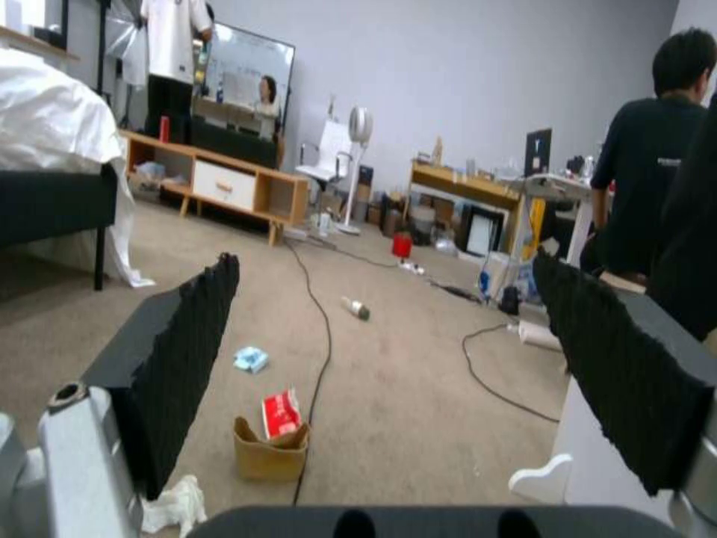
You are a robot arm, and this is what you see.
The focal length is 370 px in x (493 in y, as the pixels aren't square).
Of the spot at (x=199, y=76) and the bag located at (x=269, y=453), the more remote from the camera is the spot at (x=199, y=76).
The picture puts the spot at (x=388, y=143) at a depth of 5.18 meters.
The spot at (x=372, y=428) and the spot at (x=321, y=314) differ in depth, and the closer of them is the spot at (x=372, y=428).
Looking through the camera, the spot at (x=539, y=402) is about 1.41 meters away.
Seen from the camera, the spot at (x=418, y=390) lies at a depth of 1.25 meters.
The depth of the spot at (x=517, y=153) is 5.01 meters.
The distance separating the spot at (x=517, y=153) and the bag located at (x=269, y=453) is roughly 5.11 meters.
